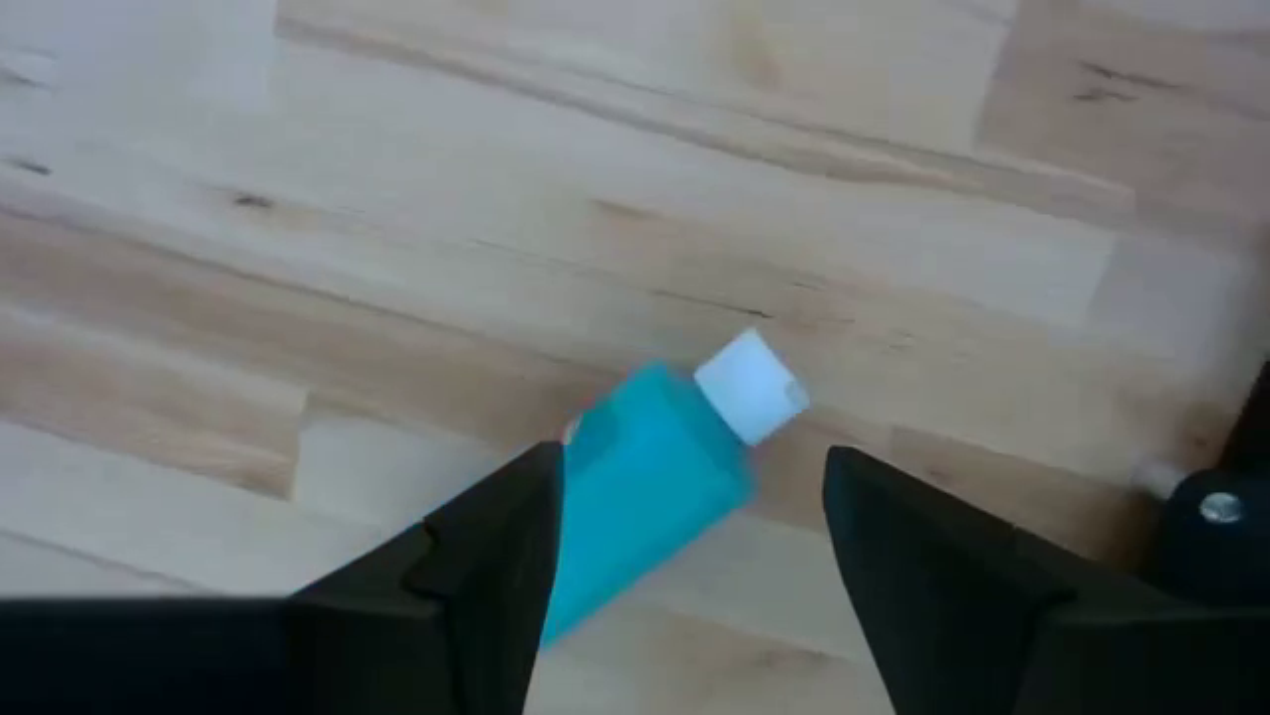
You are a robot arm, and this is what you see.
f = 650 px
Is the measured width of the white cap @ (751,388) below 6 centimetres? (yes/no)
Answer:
Yes
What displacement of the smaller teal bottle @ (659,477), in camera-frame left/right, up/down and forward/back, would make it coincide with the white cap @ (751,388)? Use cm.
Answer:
Right by 3.0 centimetres, up by 2.4 centimetres, forward by 2.4 centimetres
